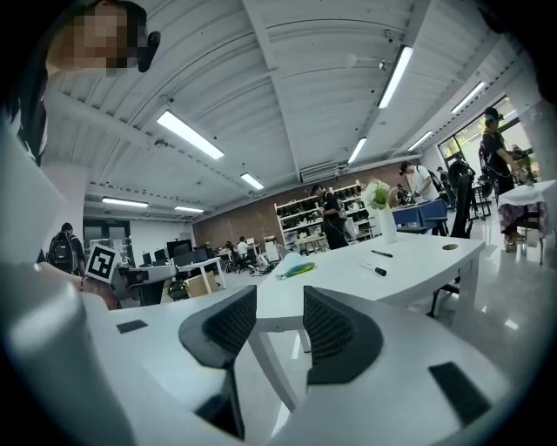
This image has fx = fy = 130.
**Question:** How much farther into the scene does pixel <345, 182> lie than the pens at <372, 267> in meters?
**Answer:** Around 3.97 m.

**Question:** Guess how far the pouch at <296, 267> is from the lens. Give it in meters.
**Answer:** Around 0.57 m.

**Question:** What distance is there between the pouch at <296, 267> and the pens at <372, 267> in meters?
**Answer:** Around 0.31 m.

**Question:** How far into the scene is pixel <250, 124>, counting from the camera in meters?
**Answer:** Around 1.95 m.

**Question:** Work out how far pixel <164, 244> is from the camera's viewpoint. Give it in meters.
**Answer:** Around 4.21 m.

**Question:** Report the depth value at pixel <388, 163>. Give it in meters.
**Answer:** Around 3.90 m.

